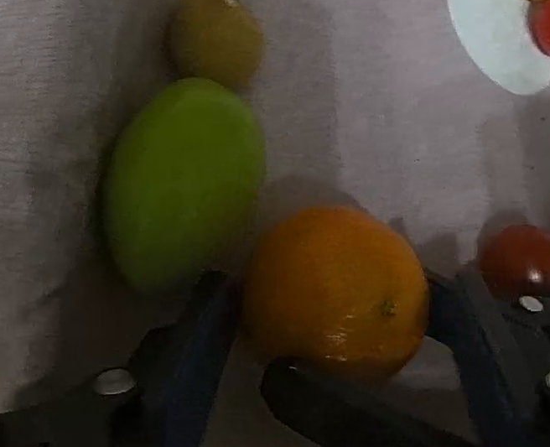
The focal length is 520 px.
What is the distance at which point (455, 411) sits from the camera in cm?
15.6

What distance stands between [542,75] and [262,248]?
16.2 cm

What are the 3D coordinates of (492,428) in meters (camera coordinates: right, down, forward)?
(0.035, 0.036, 0.077)

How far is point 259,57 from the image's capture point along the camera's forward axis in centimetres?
13.5

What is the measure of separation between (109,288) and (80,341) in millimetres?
15

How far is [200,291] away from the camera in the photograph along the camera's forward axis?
11.0cm

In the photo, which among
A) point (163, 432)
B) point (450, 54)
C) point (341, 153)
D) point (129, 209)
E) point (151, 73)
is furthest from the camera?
point (450, 54)

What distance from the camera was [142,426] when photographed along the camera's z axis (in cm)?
7.6

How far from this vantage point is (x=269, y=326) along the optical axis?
11.2cm

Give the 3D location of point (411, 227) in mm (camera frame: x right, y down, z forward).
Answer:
(44, 2, 162)

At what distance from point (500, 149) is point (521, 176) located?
0.014 metres

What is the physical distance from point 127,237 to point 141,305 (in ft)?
0.072

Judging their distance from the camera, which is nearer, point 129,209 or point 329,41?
point 129,209

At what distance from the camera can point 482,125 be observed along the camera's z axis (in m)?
0.181

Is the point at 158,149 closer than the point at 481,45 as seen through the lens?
Yes

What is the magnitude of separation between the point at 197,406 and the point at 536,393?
58mm

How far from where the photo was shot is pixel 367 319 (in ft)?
0.350

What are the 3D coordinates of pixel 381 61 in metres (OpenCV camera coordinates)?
(0.036, -0.055, 0.168)

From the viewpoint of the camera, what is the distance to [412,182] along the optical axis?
16.5cm

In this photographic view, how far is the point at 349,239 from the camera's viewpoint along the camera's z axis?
0.370ft

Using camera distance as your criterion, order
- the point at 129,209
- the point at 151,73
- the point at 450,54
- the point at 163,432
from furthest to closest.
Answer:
the point at 450,54, the point at 151,73, the point at 129,209, the point at 163,432

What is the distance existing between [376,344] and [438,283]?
0.95 inches
